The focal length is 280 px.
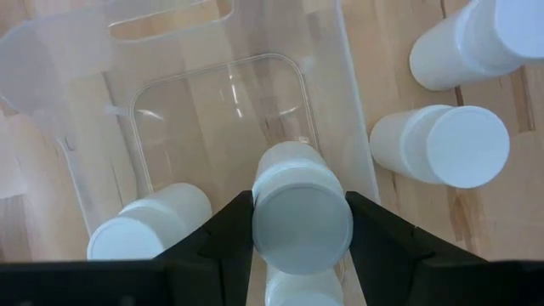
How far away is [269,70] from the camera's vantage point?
0.18 metres

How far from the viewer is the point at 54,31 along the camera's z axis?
0.18 m

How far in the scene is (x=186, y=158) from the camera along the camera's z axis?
0.19 m

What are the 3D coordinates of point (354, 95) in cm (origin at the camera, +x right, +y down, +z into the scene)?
(5.3, -4.0, 18.5)

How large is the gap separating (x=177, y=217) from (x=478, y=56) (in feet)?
0.52

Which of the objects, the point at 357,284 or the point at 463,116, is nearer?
the point at 463,116

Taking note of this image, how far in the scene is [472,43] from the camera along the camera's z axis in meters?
0.12

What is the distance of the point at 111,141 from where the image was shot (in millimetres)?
189

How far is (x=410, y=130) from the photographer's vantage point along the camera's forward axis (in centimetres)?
13.1

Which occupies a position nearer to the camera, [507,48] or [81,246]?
[507,48]

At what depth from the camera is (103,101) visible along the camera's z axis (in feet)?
0.61

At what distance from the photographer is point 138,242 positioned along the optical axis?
11.8 centimetres

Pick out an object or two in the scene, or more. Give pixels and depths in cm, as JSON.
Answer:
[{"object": "white pill bottle", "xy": [299, 212], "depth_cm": 9.3}]

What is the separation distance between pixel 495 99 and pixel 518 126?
24 millimetres

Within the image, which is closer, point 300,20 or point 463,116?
point 463,116

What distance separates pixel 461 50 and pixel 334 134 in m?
0.08

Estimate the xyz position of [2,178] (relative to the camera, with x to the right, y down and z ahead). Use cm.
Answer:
(-19.1, 1.7, 19.2)

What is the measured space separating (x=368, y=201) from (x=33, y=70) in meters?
0.23
